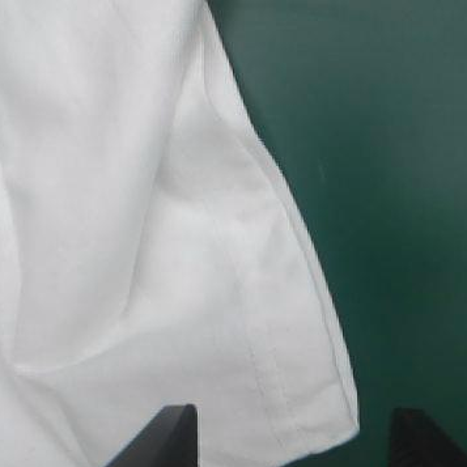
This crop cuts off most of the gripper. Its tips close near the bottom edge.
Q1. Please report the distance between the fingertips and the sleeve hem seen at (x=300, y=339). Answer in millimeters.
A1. 63 mm in a straight line.

